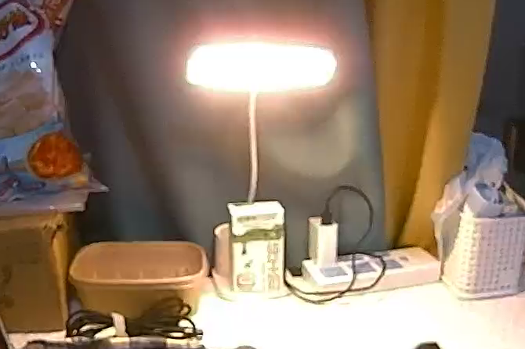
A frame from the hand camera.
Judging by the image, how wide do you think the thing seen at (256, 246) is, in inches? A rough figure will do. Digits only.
3
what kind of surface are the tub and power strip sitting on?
a white tabletop
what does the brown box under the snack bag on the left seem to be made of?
cardboard
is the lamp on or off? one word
on
